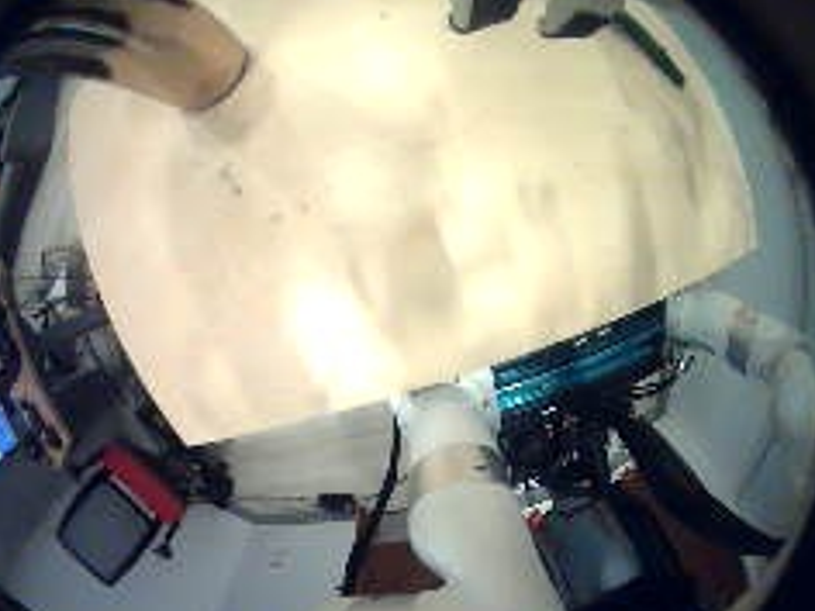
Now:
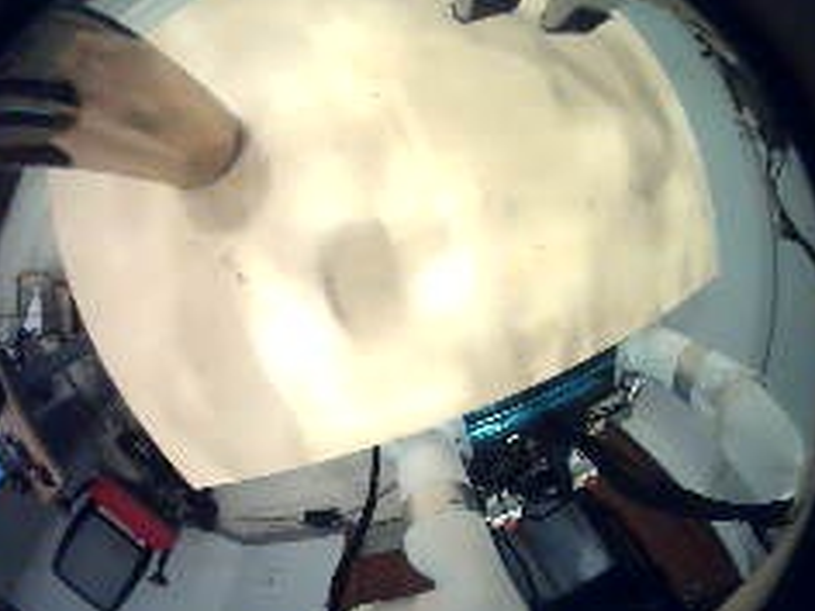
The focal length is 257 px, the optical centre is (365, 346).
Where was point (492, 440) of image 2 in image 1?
[523, 410]
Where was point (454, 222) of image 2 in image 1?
[476, 131]
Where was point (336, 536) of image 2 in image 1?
[349, 521]
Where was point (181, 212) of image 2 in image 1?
[188, 137]
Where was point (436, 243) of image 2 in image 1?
[458, 151]
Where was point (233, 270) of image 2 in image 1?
[233, 187]
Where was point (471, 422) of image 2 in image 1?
[500, 384]
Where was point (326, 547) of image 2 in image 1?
[338, 530]
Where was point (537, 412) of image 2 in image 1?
[576, 382]
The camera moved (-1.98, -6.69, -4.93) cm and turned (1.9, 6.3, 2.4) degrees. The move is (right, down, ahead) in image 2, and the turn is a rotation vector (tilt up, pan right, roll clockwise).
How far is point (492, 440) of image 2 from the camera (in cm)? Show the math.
Same point in image 1: (523, 410)
Lens distortion: too large to triangulate
Depth ≈ 41.8 cm
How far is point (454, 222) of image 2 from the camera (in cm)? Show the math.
Same point in image 1: (476, 131)
Lens distortion: too large to triangulate
Depth ≈ 24.8 cm
